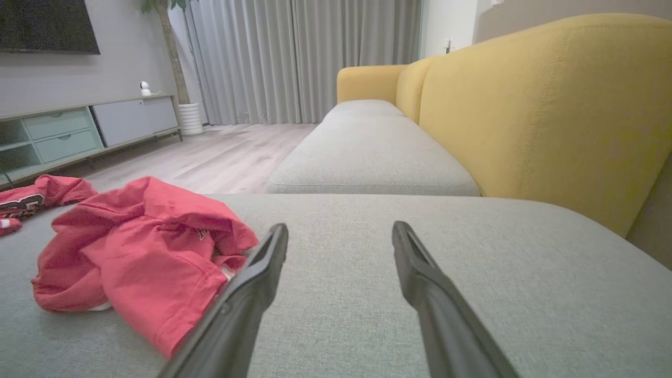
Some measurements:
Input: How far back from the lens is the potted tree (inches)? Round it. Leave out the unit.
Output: 123
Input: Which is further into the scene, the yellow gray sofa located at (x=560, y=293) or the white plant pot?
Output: white plant pot
